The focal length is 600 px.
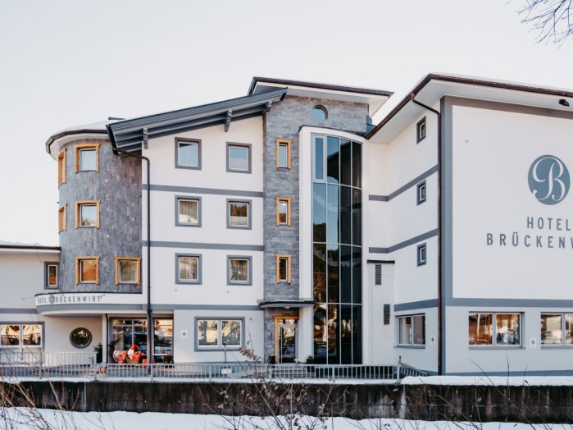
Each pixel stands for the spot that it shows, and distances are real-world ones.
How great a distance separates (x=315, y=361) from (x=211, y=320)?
420 centimetres

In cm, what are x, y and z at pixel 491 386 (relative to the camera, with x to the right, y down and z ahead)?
(460, 385, 1384)

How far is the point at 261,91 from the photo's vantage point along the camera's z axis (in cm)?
2416

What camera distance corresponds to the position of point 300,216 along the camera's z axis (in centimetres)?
2326

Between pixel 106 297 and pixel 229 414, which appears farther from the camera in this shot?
pixel 106 297

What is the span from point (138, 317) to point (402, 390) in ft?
40.3

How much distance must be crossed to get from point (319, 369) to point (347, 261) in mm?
4981

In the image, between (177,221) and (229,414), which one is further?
(177,221)

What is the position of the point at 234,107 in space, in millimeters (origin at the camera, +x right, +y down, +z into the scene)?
(-2014, -4071, 22600)

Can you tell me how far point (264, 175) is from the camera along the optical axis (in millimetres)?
23544

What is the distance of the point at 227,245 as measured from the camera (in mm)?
23158

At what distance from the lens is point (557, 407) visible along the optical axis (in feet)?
46.4

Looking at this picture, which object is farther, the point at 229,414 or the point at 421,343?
the point at 421,343

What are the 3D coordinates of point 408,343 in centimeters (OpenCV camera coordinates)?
(444, 470, 2226)

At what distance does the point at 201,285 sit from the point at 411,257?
7917 millimetres

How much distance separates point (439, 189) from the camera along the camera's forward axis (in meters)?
19.6

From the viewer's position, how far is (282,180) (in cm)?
2341

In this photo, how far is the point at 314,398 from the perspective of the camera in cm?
1450

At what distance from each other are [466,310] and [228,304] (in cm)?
874

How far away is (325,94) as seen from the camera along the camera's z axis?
78.2 ft

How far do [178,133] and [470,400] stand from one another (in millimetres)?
14223
